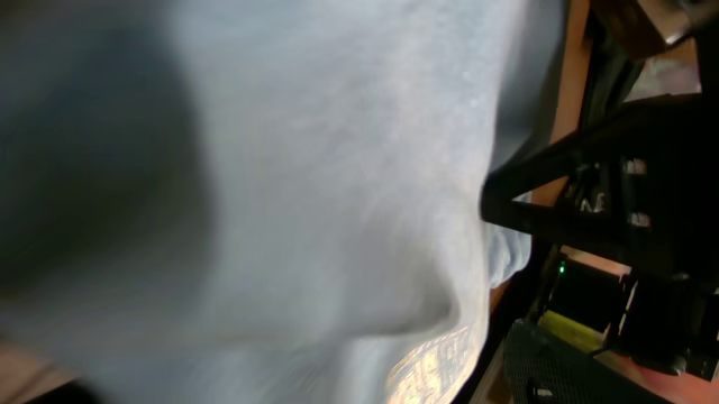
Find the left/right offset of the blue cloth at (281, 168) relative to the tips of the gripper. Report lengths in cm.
left by 2.1

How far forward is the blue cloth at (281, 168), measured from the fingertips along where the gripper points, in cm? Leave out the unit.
2.5

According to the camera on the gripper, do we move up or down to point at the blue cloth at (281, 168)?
up

